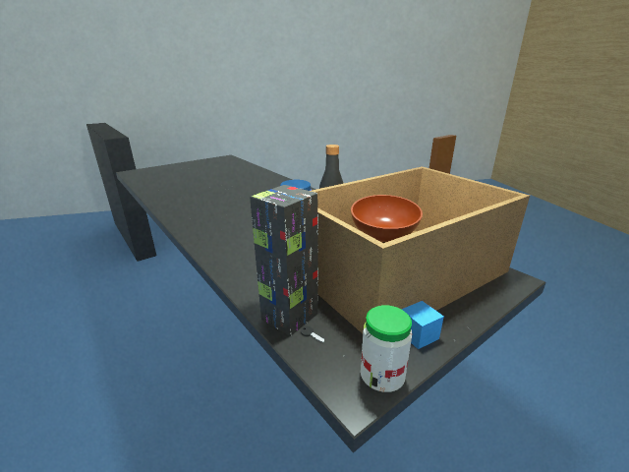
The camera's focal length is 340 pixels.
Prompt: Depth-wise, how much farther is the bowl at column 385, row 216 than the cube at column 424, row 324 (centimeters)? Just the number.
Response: 18.9

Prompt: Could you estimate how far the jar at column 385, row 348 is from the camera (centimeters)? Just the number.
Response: 41.4

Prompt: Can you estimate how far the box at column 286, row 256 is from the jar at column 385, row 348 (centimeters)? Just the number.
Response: 18.0

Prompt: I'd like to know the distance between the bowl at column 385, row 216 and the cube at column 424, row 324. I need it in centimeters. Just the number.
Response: 25.5

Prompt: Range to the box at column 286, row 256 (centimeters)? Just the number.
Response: 48.3

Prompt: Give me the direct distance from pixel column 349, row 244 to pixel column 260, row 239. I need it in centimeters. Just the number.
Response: 13.5

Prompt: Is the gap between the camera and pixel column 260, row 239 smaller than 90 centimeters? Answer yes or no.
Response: Yes.

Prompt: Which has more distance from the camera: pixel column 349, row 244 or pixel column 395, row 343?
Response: pixel column 349, row 244

